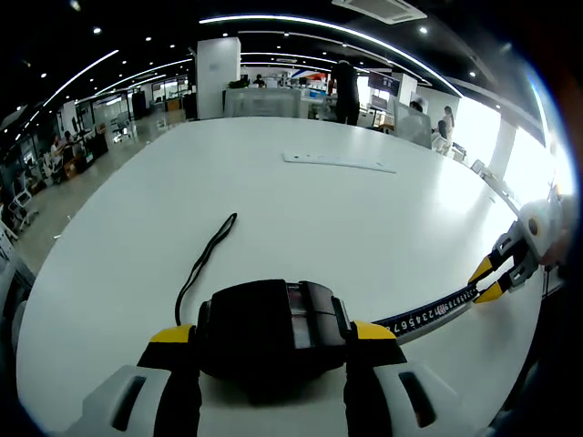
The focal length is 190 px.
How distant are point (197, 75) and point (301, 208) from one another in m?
5.593

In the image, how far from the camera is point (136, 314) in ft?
0.431

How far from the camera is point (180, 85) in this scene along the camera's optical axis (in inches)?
151.41

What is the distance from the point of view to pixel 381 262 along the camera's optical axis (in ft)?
0.666

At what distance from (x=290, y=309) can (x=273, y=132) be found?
61.0 cm

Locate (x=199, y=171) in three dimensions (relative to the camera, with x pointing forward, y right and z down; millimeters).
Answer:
(335, -155, -112)

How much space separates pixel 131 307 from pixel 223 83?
18.282ft

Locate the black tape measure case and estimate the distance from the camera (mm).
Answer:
[271,336], 62 mm

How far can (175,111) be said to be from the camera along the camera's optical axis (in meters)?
4.084

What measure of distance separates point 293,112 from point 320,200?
0.919 m

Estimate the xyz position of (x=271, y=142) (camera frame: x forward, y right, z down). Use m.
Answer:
(0.481, -0.027, -0.235)

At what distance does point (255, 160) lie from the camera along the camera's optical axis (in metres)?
0.380

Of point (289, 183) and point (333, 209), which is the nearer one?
point (333, 209)

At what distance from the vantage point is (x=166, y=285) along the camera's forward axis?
0.161m

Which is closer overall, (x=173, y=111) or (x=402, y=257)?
(x=402, y=257)

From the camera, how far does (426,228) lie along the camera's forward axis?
0.262 metres

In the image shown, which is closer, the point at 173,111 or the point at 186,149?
the point at 186,149

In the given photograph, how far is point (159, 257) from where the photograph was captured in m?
0.184
